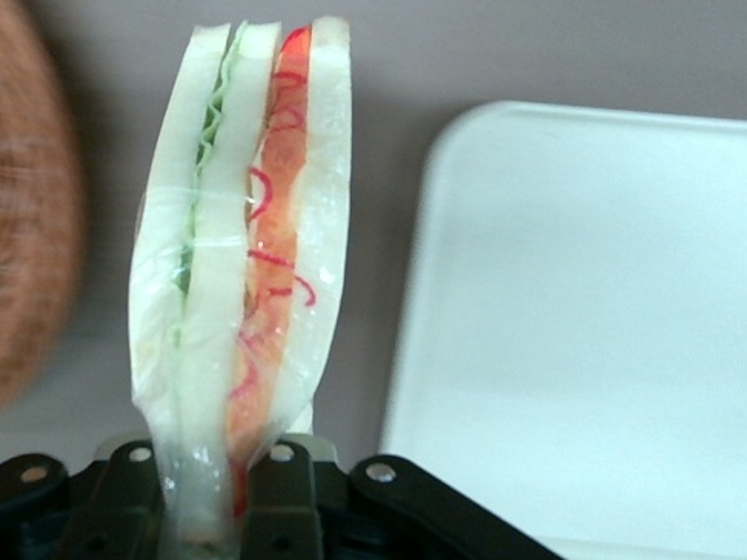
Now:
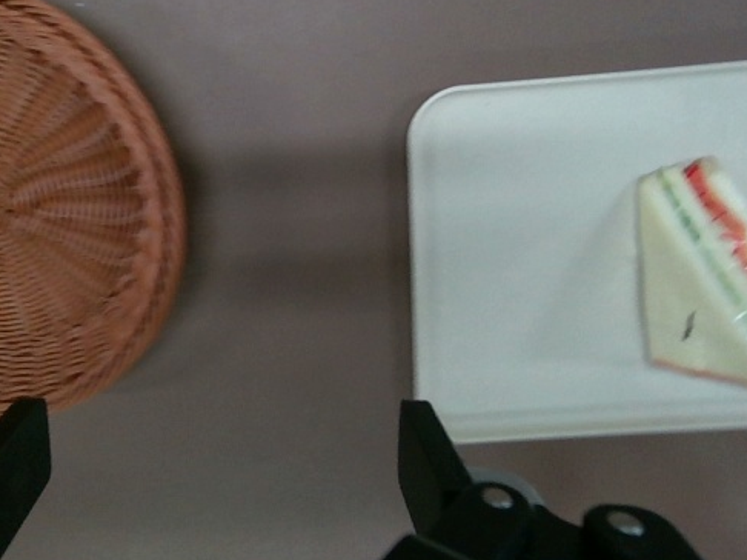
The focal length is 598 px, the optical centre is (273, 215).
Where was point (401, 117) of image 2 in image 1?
[422, 131]
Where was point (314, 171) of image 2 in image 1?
hidden
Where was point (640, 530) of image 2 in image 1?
on the gripper
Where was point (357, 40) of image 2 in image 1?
[377, 7]
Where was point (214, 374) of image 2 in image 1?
[111, 428]
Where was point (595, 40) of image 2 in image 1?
[724, 65]
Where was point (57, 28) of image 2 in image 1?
out of view
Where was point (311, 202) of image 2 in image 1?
hidden
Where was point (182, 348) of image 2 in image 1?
[71, 390]
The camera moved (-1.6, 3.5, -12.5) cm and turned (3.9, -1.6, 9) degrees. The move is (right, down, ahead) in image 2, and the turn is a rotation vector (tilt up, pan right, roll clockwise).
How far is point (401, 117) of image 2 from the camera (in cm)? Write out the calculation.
In image 1: (422, 131)
Lens distortion: small
Corrected for the turn = (422, 131) rotated by (-3.9, 1.6, -9) degrees = (427, 148)
Disparity in y = 148 - 117 = 31 px
Pixels from centre = 148 - 215 = -67 px
Depth = (focal length · move down - pixels from centre · move ahead) / disparity = (598 · 3.5 - (-67) · (-12.5)) / 31 = (2093 - 837.5) / 31 = 1255.5 / 31 = 40.5 cm
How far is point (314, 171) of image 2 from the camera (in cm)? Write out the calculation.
In image 1: hidden, so can't triangulate
Depth by eye ≈ 41.1 cm
